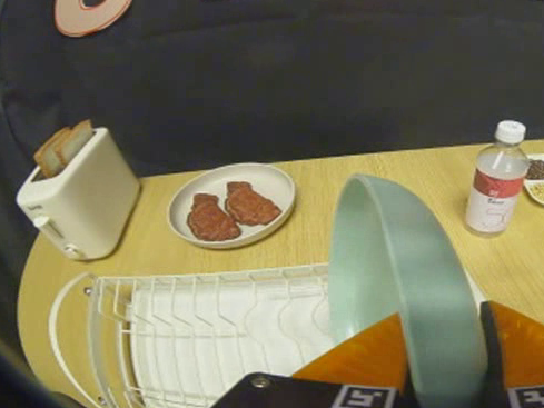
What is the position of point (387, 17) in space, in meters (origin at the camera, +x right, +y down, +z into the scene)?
(0.163, -0.363, 0.521)

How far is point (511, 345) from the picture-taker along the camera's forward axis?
0.279ft

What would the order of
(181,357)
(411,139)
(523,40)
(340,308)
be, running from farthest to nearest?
(411,139), (523,40), (181,357), (340,308)

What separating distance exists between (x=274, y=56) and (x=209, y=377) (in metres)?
0.573

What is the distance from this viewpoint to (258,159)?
0.782 m

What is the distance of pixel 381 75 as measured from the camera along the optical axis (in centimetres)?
60.0

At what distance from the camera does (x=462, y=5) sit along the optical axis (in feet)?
1.539

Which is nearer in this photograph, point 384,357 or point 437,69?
point 384,357

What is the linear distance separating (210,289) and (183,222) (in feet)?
0.497

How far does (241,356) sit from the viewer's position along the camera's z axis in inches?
14.68

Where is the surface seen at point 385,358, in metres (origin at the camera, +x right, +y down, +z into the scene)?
(0.029, 0.053, 0.097)

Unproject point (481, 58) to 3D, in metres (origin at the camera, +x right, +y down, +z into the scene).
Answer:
(0.352, -0.309, 0.527)

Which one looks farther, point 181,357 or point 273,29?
point 273,29

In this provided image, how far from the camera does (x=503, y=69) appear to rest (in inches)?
20.78

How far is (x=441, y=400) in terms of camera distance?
0.257 feet

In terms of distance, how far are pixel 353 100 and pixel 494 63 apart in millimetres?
280

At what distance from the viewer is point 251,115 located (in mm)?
712

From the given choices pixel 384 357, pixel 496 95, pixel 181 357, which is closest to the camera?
pixel 384 357

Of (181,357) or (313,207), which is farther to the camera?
(313,207)

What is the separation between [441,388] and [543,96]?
0.729 meters

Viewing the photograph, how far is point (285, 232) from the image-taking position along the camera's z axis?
1.697 feet

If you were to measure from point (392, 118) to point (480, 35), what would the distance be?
0.818ft

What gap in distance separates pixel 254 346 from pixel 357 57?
1.773ft
